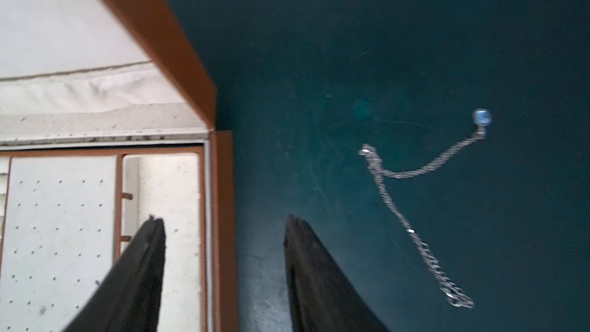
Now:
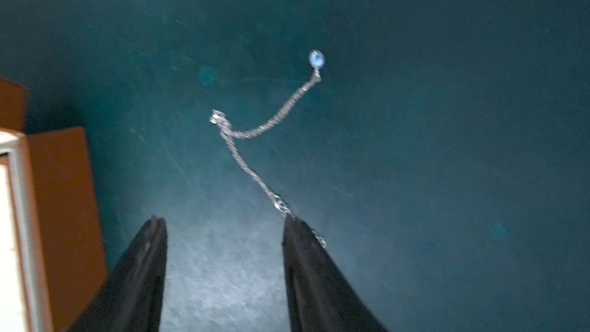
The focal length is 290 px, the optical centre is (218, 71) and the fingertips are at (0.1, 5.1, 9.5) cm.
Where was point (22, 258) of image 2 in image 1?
[205, 243]
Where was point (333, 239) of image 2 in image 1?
[481, 304]
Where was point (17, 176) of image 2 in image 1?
[207, 167]
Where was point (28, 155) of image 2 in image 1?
[215, 149]
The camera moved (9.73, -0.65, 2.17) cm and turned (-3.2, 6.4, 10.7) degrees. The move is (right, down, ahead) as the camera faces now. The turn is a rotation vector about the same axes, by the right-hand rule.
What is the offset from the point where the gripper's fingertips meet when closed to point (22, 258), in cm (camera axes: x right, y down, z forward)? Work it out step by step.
Match in image 1: (205, 243)
Lens distortion: small
With the camera's turn undone = (205, 243) rotated by (3.2, -6.4, -10.7) degrees = (203, 225)
Parallax in x = 203 - 22 = 181 px
Pixels from centre = 203 - 218 = -15 px
Depth = (focal length * move right - pixels from centre * move ahead) / parallax = (290 * 9.73 - (-15) * 2.17) / 181 = (2821.7 - (-32.55)) / 181 = 2854.25 / 181 = 15.8 cm
Right of the camera ~ -10.8 cm
Down from the camera ~ 9.6 cm
Offset = (right, down, depth) - fingertips = (-10.8, 9.6, 15.8) - (0.1, 5.1, 9.5) = (-10.9, 4.5, 6.3) cm
Would the fingertips close on that exact spot? no
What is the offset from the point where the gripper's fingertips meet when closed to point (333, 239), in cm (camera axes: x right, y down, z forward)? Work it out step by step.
Match in image 1: (481, 304)
Lens distortion: small
With the camera's turn undone = (481, 304) rotated by (3.2, -6.4, -10.7) degrees = (451, 217)
Parallax in x = 451 - 333 = 118 px
Pixels from centre = 451 - 218 = 233 px
Depth = (focal length * move right - pixels from centre * move ahead) / parallax = (290 * 9.73 - 233 * 2.17) / 118 = (2821.7 - 505.61) / 118 = 2316.09 / 118 = 19.6 cm
Right of the camera ~ 7.7 cm
Down from the camera ~ 10.6 cm
Offset = (right, down, depth) - fingertips = (7.7, 10.6, 19.6) - (0.1, 5.1, 9.5) = (7.6, 5.5, 10.1) cm
Would the fingertips close on that exact spot? no
